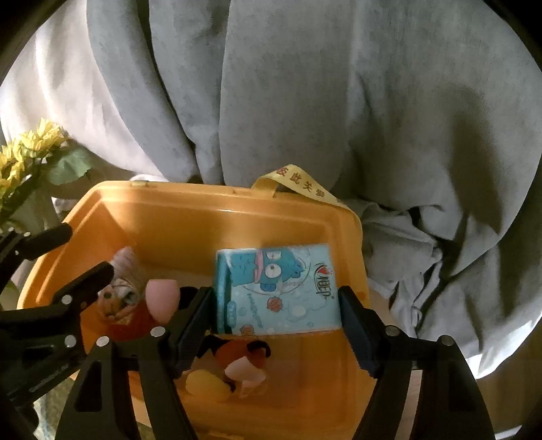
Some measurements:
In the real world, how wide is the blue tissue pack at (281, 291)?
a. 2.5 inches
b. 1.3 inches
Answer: a
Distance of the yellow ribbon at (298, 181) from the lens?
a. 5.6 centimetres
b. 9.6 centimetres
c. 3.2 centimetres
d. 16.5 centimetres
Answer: d
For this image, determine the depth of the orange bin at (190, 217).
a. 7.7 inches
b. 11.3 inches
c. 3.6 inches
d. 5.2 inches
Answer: a
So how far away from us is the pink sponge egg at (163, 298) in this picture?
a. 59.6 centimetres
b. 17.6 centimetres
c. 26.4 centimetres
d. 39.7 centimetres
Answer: b
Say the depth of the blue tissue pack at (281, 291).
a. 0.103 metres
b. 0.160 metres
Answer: a
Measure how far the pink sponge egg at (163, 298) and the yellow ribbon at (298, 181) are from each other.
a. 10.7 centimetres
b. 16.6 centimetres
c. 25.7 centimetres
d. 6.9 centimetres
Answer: b
